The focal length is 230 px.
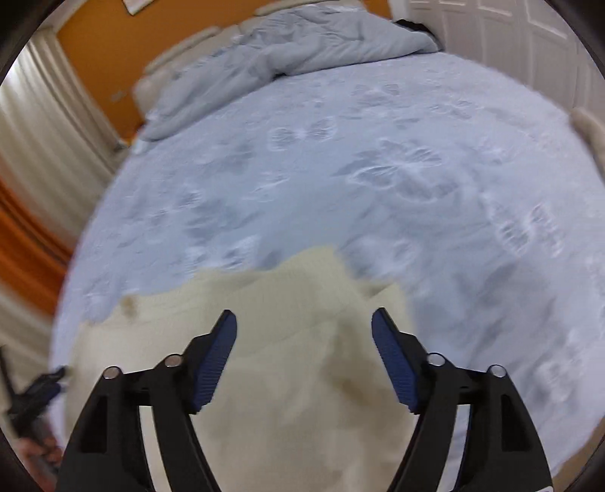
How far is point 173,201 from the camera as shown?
15.76 inches

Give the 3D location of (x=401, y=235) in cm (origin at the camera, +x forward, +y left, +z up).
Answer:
(21.1, -9.5, 1.9)

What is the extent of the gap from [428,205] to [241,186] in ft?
0.871

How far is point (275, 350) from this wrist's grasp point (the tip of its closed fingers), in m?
0.066

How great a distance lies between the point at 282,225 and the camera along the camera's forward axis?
0.879ft

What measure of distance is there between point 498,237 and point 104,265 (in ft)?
2.185

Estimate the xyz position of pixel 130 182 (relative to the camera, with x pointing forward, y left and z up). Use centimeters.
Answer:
(61.5, 58.5, 24.7)

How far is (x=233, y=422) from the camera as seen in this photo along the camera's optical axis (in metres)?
0.152

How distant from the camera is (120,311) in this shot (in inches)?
10.43

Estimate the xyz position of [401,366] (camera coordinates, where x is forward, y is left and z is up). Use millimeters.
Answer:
(77, -37, -42)

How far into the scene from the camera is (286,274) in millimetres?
214

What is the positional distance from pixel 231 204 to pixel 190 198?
0.388 feet

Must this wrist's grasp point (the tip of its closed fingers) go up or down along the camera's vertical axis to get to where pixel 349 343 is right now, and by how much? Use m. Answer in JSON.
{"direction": "down", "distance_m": 0.028}

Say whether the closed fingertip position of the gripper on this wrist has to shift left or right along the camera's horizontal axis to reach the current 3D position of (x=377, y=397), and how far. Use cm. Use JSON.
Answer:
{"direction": "right", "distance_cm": 5.0}

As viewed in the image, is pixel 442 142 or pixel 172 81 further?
pixel 172 81

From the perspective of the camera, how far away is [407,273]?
0.190 meters

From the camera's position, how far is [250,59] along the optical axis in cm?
71.4

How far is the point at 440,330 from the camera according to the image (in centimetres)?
15.4

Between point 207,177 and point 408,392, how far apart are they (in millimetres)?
446

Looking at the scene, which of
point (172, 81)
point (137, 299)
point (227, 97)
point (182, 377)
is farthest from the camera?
point (172, 81)

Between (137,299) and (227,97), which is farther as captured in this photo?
(227,97)

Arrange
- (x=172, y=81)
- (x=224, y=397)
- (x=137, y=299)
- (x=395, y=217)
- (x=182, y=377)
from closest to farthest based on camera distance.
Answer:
1. (x=182, y=377)
2. (x=224, y=397)
3. (x=395, y=217)
4. (x=137, y=299)
5. (x=172, y=81)

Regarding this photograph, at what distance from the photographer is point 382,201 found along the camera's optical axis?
24.1 centimetres

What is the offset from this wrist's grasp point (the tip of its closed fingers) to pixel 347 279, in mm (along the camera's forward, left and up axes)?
(61, -36, 17)

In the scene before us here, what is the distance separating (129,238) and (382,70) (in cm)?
81.8

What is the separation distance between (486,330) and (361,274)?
123 millimetres
